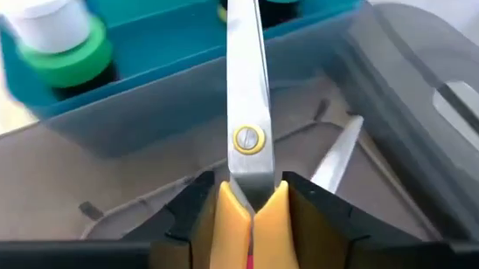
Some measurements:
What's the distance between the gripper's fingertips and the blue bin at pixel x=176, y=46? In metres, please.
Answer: 0.130
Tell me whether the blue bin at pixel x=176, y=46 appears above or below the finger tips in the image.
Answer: above
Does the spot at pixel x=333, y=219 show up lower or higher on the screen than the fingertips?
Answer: lower
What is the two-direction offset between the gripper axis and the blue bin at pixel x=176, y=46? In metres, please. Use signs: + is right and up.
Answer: [-0.043, 0.044]
